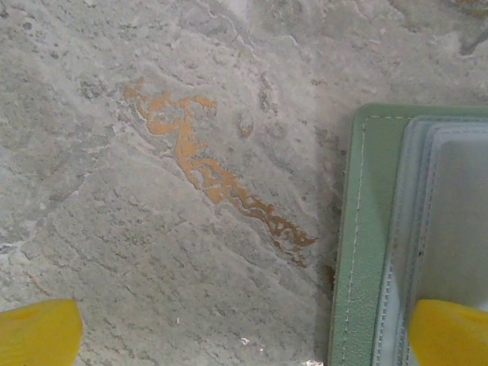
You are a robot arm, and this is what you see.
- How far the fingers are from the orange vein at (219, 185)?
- 1.5 in.
